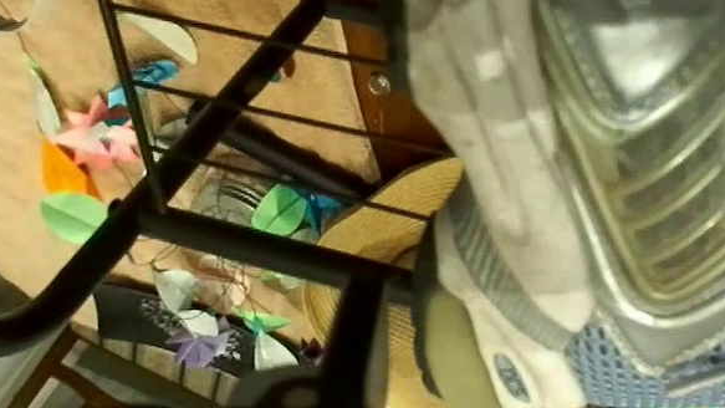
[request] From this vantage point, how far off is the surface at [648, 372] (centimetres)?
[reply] 19.3 centimeters
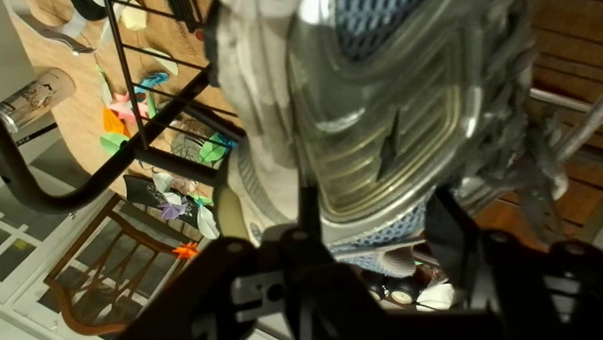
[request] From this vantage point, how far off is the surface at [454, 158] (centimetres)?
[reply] 15.5 centimeters
